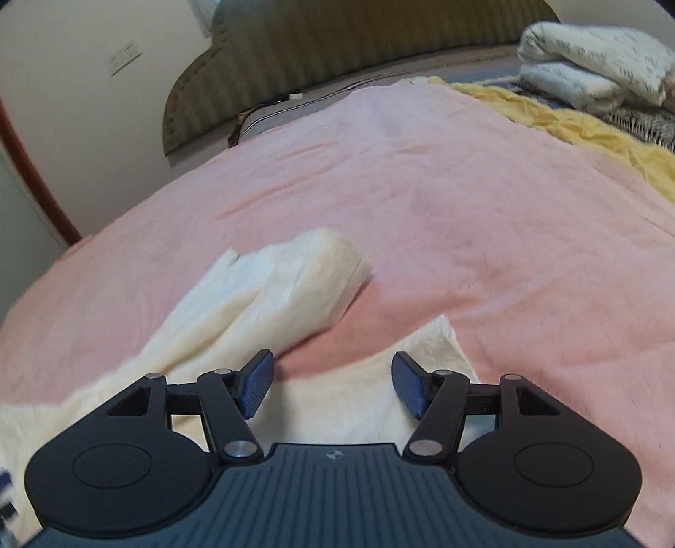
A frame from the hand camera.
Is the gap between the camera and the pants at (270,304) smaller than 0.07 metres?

No

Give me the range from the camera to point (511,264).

The depth is 0.178 metres.

